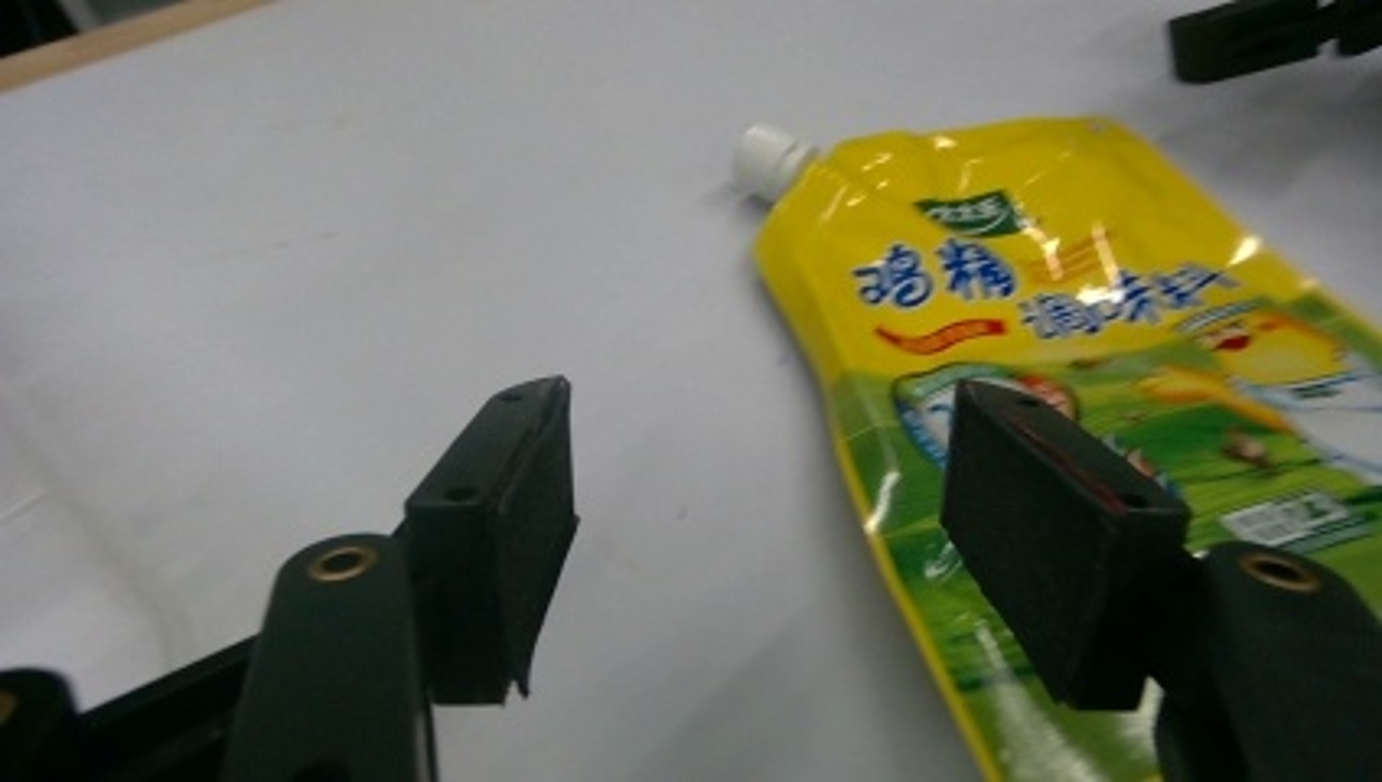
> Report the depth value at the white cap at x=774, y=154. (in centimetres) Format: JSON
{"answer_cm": 21.6}
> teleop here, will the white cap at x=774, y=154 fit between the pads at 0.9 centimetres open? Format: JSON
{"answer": false}
